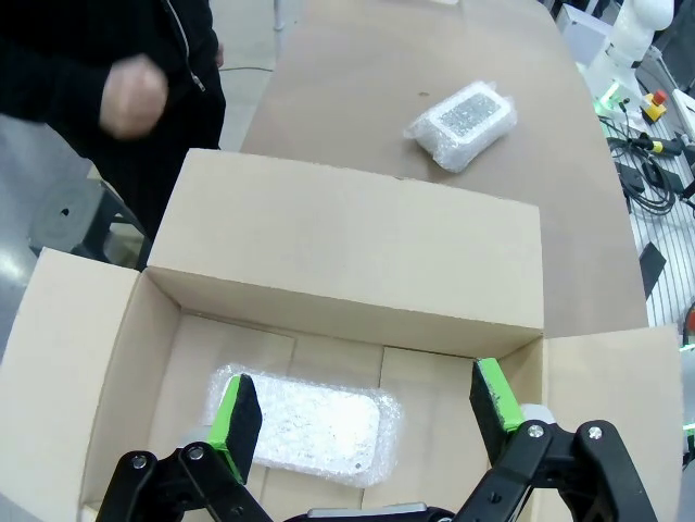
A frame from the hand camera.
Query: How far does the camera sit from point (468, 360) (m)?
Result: 0.392 metres or so.
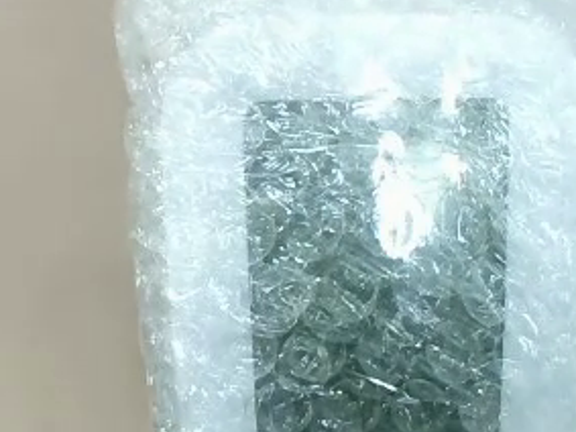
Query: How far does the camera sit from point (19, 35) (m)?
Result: 0.266 metres or so.
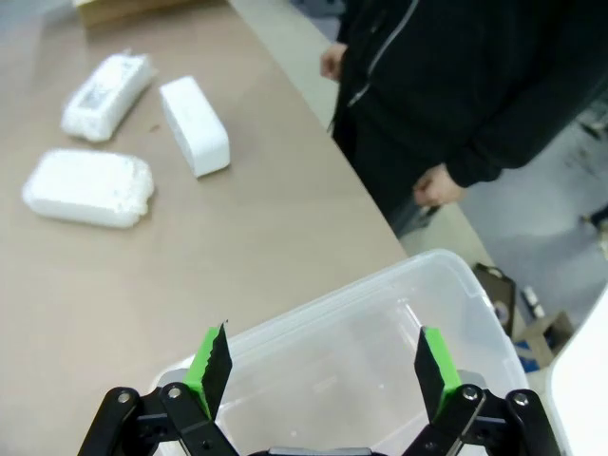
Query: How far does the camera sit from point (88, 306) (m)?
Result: 0.334 metres or so.
